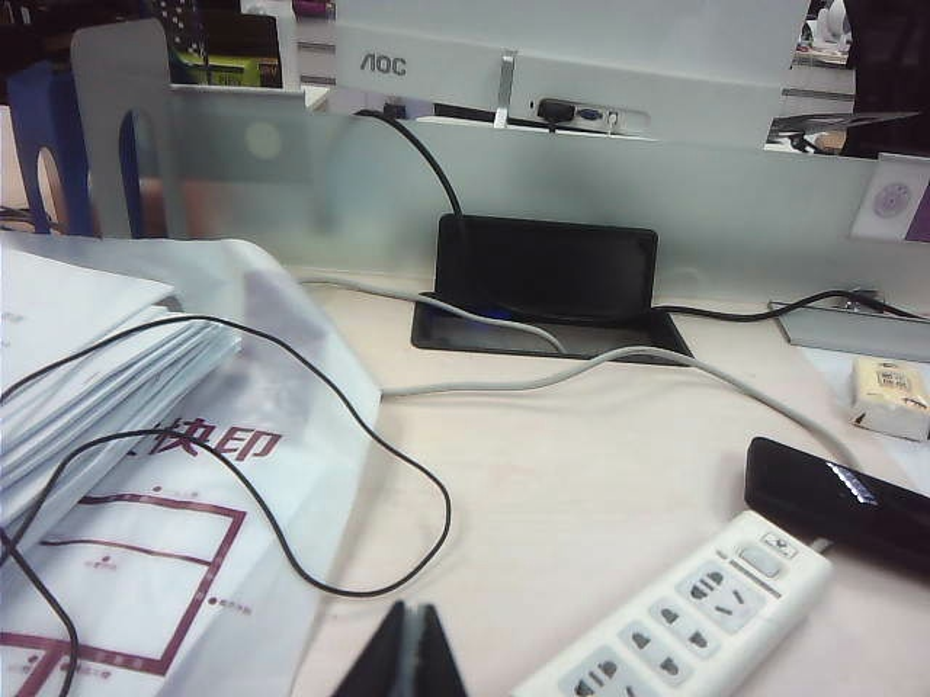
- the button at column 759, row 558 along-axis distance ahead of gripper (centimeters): 20.0
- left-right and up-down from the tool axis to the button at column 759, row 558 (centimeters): right 16.2 / down 19.7
